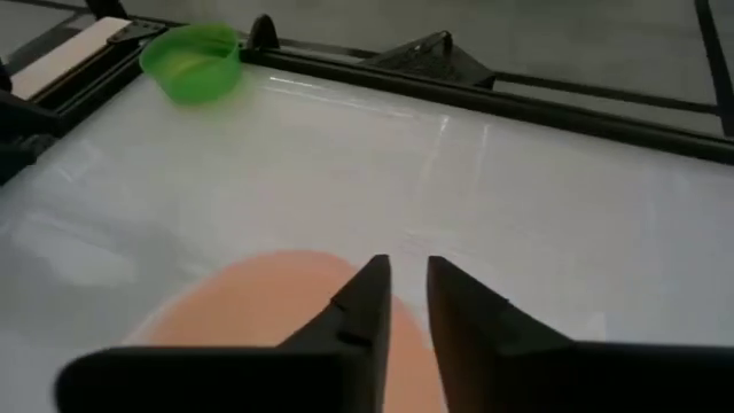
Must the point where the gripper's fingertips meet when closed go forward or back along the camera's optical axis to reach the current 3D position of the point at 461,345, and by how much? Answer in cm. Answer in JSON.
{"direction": "back", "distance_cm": 3.6}

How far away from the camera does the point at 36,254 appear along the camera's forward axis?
38.3cm

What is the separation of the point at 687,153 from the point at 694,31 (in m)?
2.343

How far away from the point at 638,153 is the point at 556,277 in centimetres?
19.5

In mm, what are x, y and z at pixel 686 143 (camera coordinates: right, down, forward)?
(336, -68, 387)

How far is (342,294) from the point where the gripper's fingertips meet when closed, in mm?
36

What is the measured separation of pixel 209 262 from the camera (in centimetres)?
36.1

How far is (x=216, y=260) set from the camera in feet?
1.181

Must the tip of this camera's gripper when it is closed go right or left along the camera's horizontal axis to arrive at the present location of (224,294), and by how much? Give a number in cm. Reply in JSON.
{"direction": "left", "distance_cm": 10.1}

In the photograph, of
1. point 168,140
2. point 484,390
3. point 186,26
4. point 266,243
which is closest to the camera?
point 484,390

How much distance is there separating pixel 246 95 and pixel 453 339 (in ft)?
1.746

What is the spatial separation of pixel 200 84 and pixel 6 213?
0.271m

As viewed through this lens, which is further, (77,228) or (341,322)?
(77,228)

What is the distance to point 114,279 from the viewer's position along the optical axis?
14.02 inches

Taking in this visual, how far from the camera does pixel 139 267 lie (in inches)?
14.27

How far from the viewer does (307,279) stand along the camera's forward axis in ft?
0.787

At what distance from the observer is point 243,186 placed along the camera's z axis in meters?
0.421

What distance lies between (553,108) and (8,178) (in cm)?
67.2

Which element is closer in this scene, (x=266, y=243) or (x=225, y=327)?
(x=225, y=327)

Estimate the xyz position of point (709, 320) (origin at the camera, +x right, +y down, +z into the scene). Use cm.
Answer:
(26.5, 8.7, 28.5)

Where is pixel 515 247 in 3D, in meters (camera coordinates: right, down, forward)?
(0.137, 0.036, 0.341)

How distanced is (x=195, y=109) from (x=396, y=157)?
0.306 metres

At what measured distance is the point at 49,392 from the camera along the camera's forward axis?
29.4 cm

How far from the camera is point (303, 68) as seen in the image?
548mm

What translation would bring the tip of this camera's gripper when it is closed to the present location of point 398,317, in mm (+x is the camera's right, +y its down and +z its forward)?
(8, 46, 112)

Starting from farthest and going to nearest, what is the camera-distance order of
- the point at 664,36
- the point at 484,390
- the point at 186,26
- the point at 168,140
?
the point at 664,36 → the point at 186,26 → the point at 168,140 → the point at 484,390

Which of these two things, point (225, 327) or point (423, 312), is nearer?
point (225, 327)
